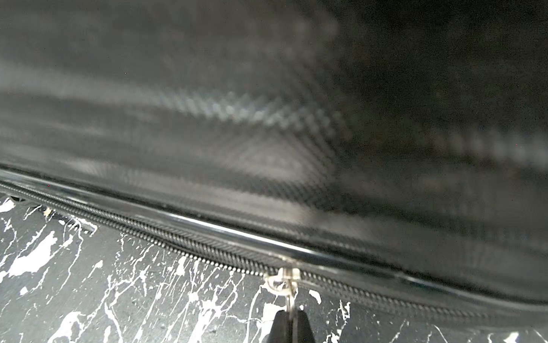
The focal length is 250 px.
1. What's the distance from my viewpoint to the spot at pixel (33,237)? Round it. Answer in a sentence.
Seen from the camera, the spot at pixel (33,237) lies at a depth of 0.24 metres.
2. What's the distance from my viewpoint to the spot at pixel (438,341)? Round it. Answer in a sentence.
Seen from the camera, the spot at pixel (438,341) lies at a depth of 0.15 metres.
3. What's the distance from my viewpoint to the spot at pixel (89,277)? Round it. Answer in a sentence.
Seen from the camera, the spot at pixel (89,277) lies at a depth of 0.22 metres.
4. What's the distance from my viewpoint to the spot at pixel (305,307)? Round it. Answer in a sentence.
Seen from the camera, the spot at pixel (305,307) lies at a depth of 0.17 metres.
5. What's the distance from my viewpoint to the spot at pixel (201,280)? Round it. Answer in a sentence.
Seen from the camera, the spot at pixel (201,280) lies at a depth of 0.20 metres.
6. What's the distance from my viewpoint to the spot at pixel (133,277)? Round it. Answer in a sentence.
Seen from the camera, the spot at pixel (133,277) lies at a depth of 0.21 metres.
